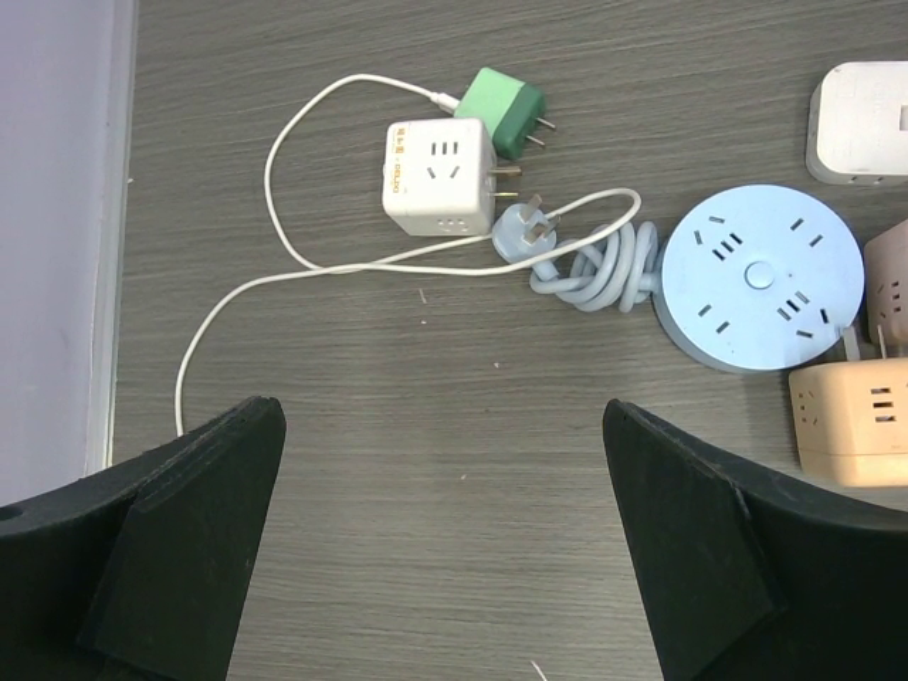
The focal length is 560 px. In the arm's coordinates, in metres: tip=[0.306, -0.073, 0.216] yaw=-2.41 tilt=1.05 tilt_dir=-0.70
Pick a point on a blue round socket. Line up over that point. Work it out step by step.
Blue round socket: pixel (759, 277)
Going straight down, the gripper lands at: (522, 422)
Offset right in the picture ≈ 0.130 m
Offset up in the picture ≈ 0.074 m
Picture right, in the arm's axes = (cos(yaw), sin(yaw)) = (cos(-2.41), sin(-2.41)) = (-0.744, -0.668)
Picture up, in the arm's axes = (-sin(yaw), cos(yaw)) = (0.668, -0.744)
Move = offset right · picture right + offset up · picture up = 0.130 · (-0.744, -0.668) + 0.074 · (0.668, -0.744) = (-0.047, -0.142) m
Target = tip + move = (0.306, -0.073) + (-0.047, -0.142) = (0.259, -0.215) m
Distance to move = √((-0.047)² + (-0.142)²) = 0.150 m
Already lined up (within 0.02 m)? 0.150 ≥ 0.02, so no
